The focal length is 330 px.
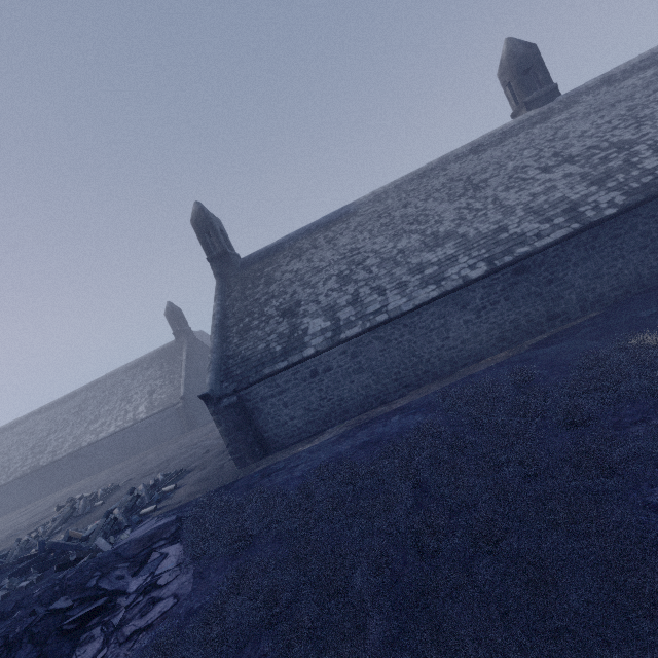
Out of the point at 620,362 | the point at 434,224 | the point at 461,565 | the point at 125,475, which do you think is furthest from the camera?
the point at 125,475

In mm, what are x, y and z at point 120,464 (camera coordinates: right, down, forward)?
(-19123, 12418, 30219)

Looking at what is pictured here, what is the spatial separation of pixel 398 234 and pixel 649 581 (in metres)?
13.6

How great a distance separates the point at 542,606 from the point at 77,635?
8394 mm

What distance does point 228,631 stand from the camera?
4.97 metres

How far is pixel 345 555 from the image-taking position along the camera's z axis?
5.09 meters

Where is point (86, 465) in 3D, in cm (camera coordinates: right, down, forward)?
(-2332, 1312, 3169)

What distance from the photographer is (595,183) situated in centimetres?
1230

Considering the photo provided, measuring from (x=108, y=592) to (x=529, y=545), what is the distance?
872 cm

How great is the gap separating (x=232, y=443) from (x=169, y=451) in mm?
14994

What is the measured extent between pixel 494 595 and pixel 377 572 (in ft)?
5.65

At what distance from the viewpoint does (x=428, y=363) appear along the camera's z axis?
12.2 metres

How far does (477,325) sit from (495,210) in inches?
203

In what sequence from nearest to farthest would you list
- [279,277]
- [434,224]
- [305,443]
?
[305,443] → [434,224] → [279,277]

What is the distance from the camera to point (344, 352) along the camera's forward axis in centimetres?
1249

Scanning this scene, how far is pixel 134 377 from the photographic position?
35219mm

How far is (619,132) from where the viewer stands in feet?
45.1

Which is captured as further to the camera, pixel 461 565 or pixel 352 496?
pixel 352 496

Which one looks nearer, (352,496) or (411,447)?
(352,496)

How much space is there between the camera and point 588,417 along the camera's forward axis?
6090 millimetres

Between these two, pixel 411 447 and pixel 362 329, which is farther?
pixel 362 329

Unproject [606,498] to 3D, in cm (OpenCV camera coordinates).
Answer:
(340, 207, 403)

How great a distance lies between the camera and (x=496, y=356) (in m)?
11.8
